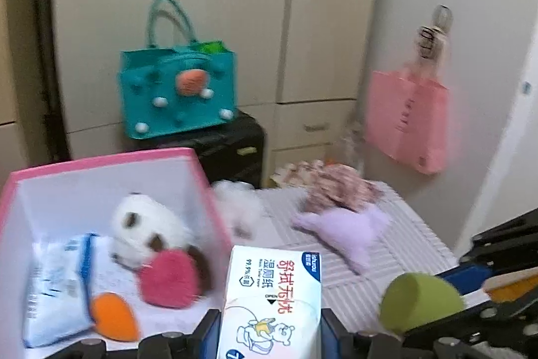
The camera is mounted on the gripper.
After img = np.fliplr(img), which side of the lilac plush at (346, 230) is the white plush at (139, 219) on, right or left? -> right
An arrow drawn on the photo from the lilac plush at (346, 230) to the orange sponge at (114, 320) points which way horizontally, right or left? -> left
